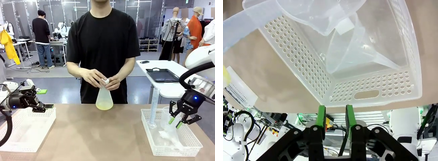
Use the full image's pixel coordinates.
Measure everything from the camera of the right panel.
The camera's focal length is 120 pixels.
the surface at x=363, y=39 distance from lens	8.6 inches
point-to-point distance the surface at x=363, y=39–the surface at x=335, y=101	5.8 inches
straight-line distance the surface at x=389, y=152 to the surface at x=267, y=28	9.7 inches
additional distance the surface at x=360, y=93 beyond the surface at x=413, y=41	5.0 inches
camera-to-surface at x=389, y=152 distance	3.0 inches
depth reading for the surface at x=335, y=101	10.8 inches
